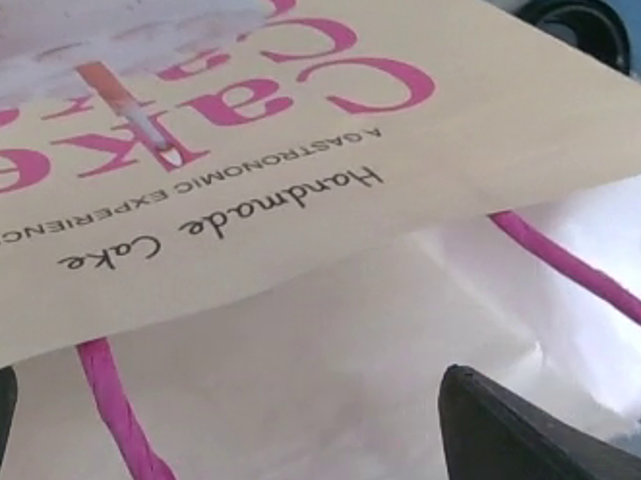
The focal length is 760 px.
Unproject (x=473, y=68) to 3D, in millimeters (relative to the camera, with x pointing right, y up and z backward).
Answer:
(36, 41, -189)

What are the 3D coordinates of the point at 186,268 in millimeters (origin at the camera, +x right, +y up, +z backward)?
(-23, -5, -128)

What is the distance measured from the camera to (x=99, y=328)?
0.384 ft

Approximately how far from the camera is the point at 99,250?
0.436ft

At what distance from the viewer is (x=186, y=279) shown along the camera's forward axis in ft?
0.411

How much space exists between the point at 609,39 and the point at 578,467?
0.419m

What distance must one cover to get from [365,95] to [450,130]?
0.024m

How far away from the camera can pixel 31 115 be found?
0.582ft

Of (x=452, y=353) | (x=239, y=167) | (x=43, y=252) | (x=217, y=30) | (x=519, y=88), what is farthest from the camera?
(x=452, y=353)

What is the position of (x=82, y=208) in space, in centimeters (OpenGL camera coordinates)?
(-4.6, 0.6, -14.4)

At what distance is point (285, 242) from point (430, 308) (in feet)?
0.440

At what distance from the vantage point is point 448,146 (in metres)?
0.160

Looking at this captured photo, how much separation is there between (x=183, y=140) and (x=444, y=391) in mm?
76

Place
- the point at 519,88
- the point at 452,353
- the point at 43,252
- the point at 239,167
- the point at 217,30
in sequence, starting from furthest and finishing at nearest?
the point at 452,353 → the point at 217,30 → the point at 519,88 → the point at 239,167 → the point at 43,252

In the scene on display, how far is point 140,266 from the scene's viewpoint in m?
0.129

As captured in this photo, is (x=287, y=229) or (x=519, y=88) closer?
(x=287, y=229)

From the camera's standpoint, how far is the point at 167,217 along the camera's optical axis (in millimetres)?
141

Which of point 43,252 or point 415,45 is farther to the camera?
point 415,45

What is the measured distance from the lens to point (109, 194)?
0.484 ft

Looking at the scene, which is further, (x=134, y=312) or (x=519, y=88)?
(x=519, y=88)

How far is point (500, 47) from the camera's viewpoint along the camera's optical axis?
0.197m

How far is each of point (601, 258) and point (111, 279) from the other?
12.9 cm

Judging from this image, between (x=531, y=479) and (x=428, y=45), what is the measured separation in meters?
0.128
